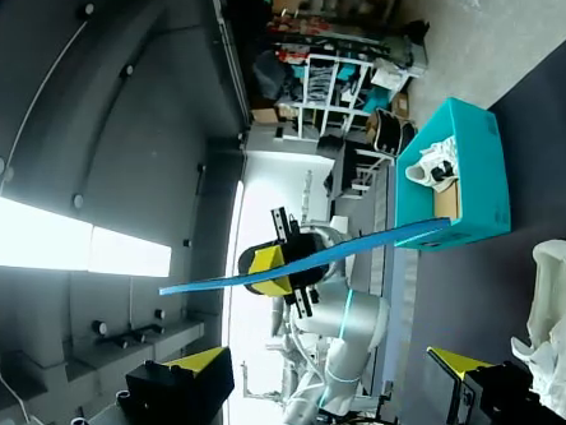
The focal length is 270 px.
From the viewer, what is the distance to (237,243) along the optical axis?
5.121 m

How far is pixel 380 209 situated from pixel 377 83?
2506 millimetres

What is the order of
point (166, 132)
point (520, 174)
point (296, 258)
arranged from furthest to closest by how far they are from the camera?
point (166, 132) → point (520, 174) → point (296, 258)

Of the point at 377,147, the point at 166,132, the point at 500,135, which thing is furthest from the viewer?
the point at 166,132

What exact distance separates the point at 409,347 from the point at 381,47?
10.206 ft

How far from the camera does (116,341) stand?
246.5 centimetres

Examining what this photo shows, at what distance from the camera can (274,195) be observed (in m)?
5.233

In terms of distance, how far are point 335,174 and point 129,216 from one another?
10.419 feet

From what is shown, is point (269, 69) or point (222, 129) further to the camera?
point (222, 129)

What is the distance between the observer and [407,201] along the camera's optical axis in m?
0.784

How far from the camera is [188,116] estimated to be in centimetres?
427.0

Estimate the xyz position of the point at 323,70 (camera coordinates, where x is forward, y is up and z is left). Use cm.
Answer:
(319.5, 190.3, -44.6)

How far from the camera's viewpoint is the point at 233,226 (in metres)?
5.168

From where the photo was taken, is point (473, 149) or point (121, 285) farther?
point (121, 285)

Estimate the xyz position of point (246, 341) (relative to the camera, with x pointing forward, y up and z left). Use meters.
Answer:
(4.649, -2.397, 0.764)

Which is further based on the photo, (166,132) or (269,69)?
(166,132)

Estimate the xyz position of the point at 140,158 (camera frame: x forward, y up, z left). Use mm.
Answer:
(3215, 773, 1929)

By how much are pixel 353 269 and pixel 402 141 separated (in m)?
1.037

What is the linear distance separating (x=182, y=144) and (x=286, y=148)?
2.035 meters

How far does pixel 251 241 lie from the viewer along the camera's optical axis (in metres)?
5.087

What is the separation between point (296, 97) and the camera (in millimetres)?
3867

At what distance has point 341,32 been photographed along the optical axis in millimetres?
2675

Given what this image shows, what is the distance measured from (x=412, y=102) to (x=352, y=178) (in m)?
1.334
